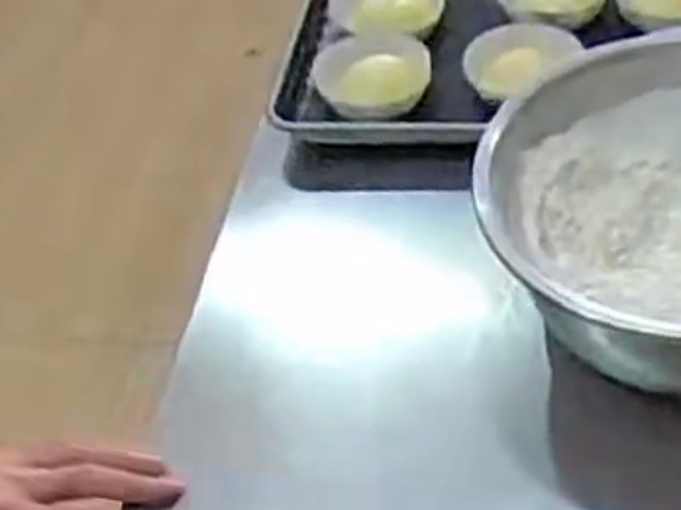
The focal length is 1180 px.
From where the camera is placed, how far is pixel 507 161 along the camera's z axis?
77.4 centimetres

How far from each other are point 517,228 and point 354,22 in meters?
0.35

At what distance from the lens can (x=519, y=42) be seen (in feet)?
3.23

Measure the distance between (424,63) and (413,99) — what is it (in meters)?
0.04

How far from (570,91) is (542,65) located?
0.493ft

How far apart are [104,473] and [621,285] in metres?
0.34

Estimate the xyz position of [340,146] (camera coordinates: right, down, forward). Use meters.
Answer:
(0.001, -0.086, 0.936)

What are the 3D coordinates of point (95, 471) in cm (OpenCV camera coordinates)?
(-14.8, 13.3, 75.2)

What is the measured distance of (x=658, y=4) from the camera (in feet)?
3.36

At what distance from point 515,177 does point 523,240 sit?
0.153 feet

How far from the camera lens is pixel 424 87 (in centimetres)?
92.9

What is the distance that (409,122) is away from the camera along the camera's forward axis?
92.1 cm

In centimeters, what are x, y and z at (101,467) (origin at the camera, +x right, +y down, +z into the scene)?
(-14.5, 13.0, 75.3)

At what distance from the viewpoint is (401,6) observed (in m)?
1.04

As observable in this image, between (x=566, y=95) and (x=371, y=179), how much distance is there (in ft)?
0.59

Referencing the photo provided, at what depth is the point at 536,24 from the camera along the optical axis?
1.00 metres

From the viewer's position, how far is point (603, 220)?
0.79 metres

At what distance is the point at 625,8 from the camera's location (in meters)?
1.03
